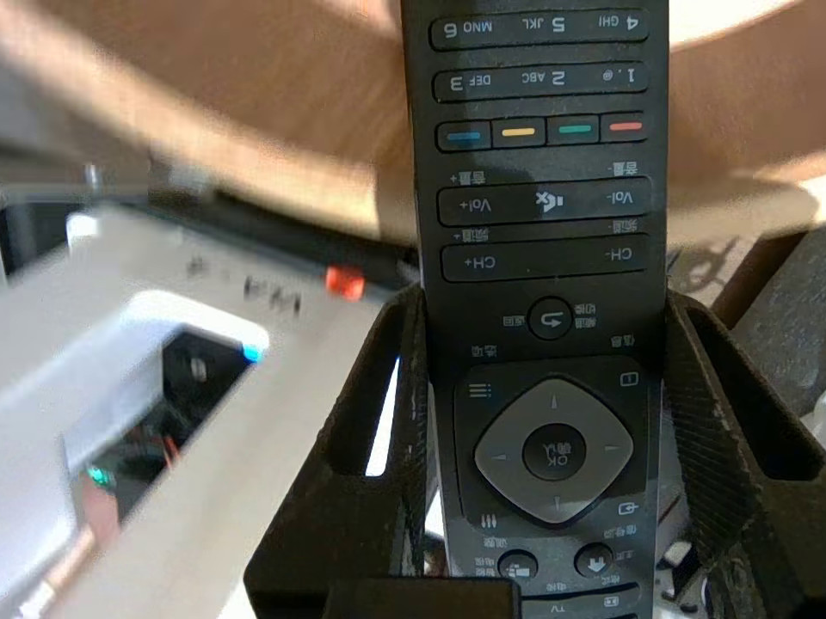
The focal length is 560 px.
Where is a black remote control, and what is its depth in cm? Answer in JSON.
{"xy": [536, 74], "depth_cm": 9.5}
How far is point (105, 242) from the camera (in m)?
0.276
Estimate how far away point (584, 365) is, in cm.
10.4
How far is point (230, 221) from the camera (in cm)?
31.6
